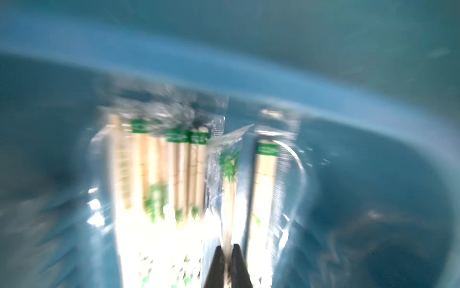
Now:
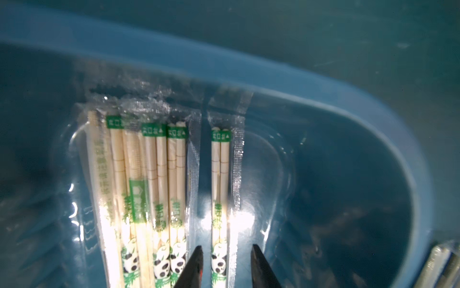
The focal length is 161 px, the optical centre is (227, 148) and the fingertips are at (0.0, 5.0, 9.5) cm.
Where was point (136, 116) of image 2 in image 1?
[160, 121]
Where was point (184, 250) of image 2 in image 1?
[201, 255]
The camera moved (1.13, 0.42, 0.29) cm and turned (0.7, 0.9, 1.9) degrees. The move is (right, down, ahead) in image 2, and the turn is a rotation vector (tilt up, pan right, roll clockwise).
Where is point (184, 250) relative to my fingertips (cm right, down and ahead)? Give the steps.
Same point in image 1: (201, 255)
Lens distortion: small
Corrected for the turn = (201, 255) rotated by (-0.7, -0.9, -1.9) degrees = (202, 259)
Shift in x = 202 - 184 = 18 px
Pixels from centre = 202 - 227 = -25 px
Depth = (focal length * move right - pixels from centre * move ahead) / shift = (161 * 1.13 - (-25) * 0.29) / 18 = (181.93 - (-7.25)) / 18 = 189.18 / 18 = 10.5 cm
Right of the camera: about -2.8 cm
Down from the camera: about 6.2 cm
Offset = (right, down, depth) - fingertips = (-2.8, 6.2, 10.5) - (0.0, 5.0, 9.5) = (-2.8, 1.2, 1.0) cm
If I closed now, would that point be between the fingertips? maybe
